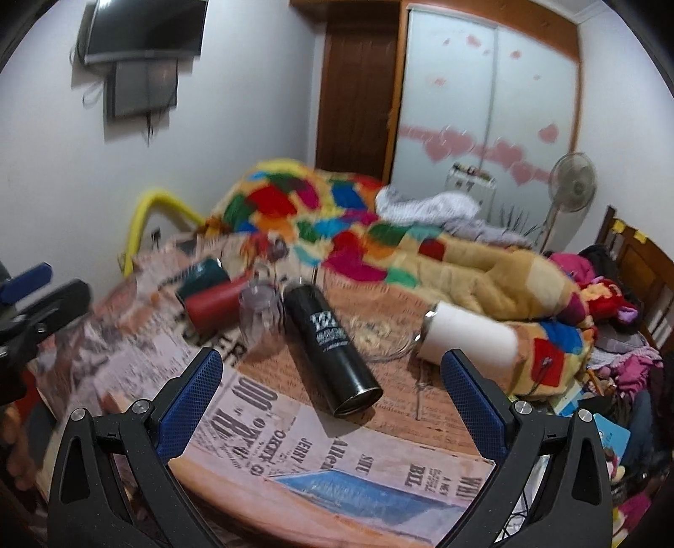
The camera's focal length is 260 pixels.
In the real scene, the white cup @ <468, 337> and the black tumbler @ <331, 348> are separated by 17 cm, point to point.
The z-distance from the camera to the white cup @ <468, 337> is 29 cm.
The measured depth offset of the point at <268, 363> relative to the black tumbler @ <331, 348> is 5 cm.
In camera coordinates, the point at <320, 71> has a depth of 219 cm.
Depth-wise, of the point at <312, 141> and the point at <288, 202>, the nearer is the point at <288, 202>.
